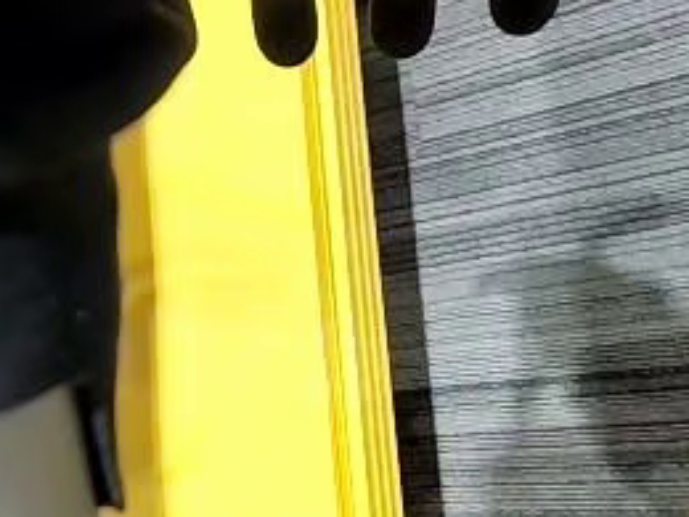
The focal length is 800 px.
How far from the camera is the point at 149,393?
547 millimetres

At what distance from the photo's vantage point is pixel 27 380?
0.241 feet

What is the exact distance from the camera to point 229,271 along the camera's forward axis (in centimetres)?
53.9

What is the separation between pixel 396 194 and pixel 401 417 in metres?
0.183

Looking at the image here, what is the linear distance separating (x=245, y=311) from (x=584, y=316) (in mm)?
251

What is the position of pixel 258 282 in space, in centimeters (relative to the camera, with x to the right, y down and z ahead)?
(-5.7, 1.5, 53.0)

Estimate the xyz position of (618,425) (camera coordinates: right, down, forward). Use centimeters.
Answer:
(19.6, 11.8, 58.1)

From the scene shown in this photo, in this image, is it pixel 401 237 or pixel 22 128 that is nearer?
pixel 22 128

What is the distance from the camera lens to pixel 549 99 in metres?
0.613

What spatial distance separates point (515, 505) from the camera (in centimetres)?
61.3

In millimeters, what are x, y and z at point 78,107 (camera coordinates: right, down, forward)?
(-20, -12, 60)

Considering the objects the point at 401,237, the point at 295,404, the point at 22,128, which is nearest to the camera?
the point at 22,128

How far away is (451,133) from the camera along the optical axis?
2.134 feet

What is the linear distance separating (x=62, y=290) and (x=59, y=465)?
21 mm

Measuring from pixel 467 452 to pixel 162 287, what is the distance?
0.872ft

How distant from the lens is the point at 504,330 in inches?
24.38

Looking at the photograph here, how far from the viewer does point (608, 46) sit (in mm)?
592

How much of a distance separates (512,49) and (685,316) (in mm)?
244

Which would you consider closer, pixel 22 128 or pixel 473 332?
pixel 22 128

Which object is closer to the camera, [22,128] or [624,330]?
[22,128]

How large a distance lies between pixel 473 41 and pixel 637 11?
13.1 centimetres

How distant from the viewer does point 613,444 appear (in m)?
0.583

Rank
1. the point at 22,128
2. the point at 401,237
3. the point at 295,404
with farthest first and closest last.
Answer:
the point at 401,237, the point at 295,404, the point at 22,128
